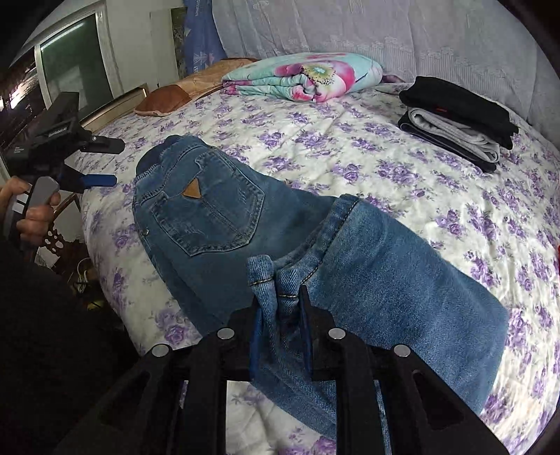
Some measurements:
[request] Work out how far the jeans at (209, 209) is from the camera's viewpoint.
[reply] 0.212 m.
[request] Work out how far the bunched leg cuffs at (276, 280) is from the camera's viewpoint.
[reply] 0.123 m.
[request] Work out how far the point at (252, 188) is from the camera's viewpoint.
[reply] 0.224 m.
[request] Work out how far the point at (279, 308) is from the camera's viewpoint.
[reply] 0.115 m.
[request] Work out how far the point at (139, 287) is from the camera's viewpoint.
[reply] 0.191 m.
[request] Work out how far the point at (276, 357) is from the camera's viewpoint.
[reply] 0.109 m.
